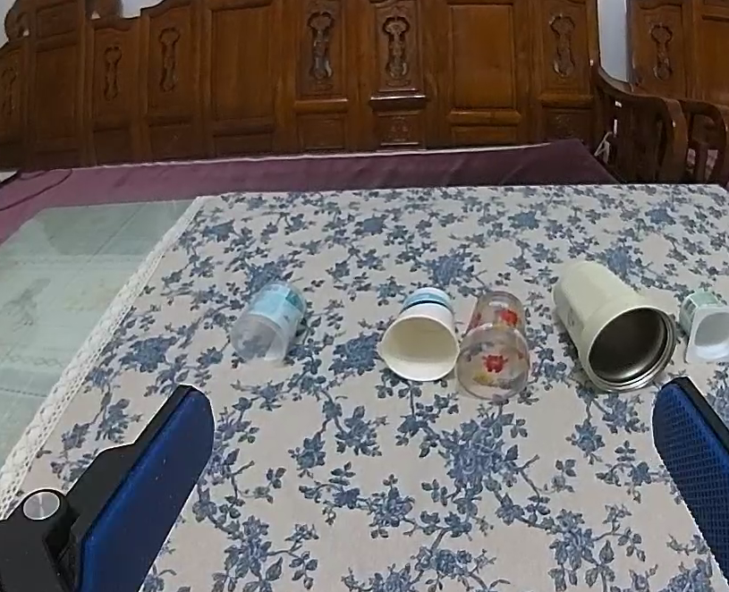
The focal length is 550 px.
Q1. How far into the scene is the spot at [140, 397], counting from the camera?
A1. Approximately 20.2 in.

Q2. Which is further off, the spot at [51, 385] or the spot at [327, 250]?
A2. The spot at [327, 250].

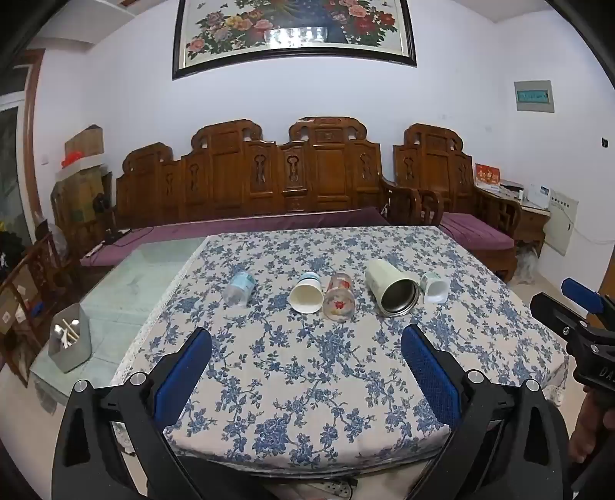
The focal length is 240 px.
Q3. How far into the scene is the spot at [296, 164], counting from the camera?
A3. Approximately 57.6 in.

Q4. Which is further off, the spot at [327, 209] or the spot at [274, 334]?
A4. The spot at [327, 209].

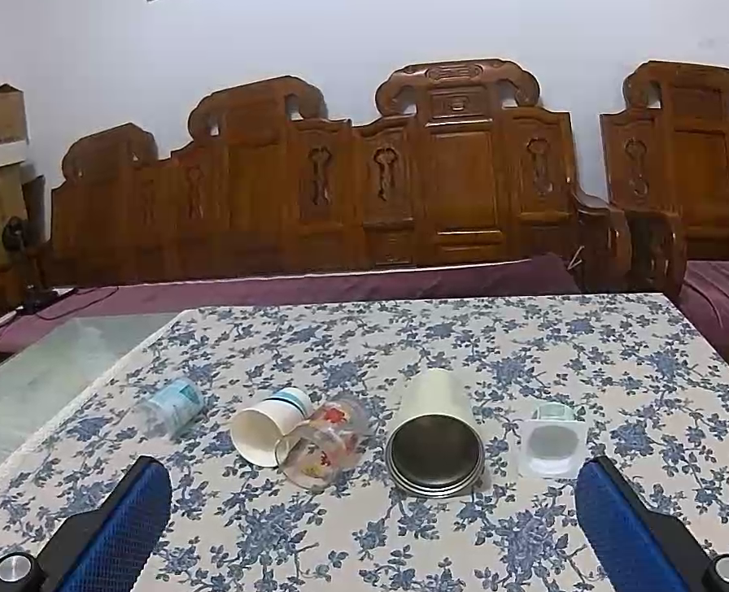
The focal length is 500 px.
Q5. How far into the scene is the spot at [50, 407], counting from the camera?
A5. Approximately 27.1 in.

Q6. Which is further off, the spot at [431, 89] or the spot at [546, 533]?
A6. The spot at [431, 89].

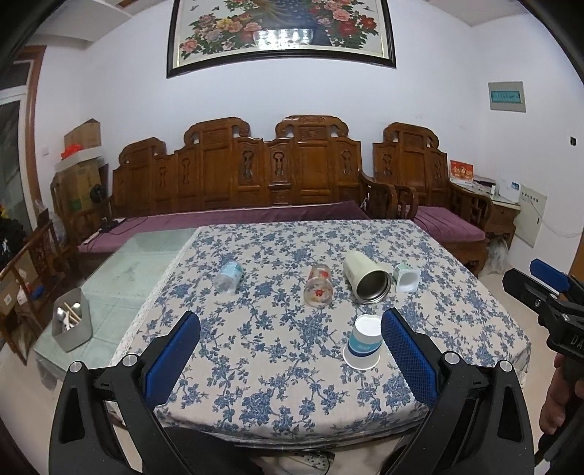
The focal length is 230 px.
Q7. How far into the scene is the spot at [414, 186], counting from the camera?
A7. Approximately 60.2 in.

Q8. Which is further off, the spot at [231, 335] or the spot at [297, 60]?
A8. The spot at [297, 60].

